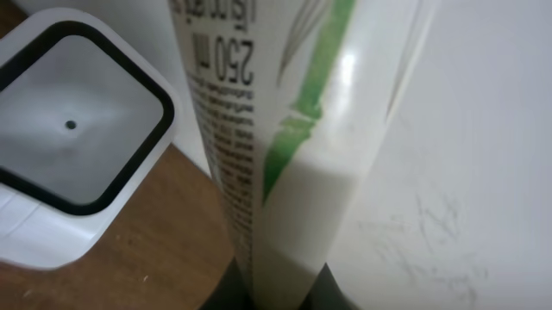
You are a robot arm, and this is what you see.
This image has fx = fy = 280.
The depth of the surface at 448,95 is 171 mm.
The scene depth at the surface at 379,147 is 215 mm.
The segment joining the surface at 173,120 and the surface at 448,95 has a length of 171 mm.
From the viewpoint of this photo, the surface at 388,235 is 303 mm away.
The distance of the surface at 93,111 from the surface at 141,102 is about 26 mm.
In this photo, of the surface at 392,197 and the surface at 173,120, the one closer to the camera is the surface at 173,120.
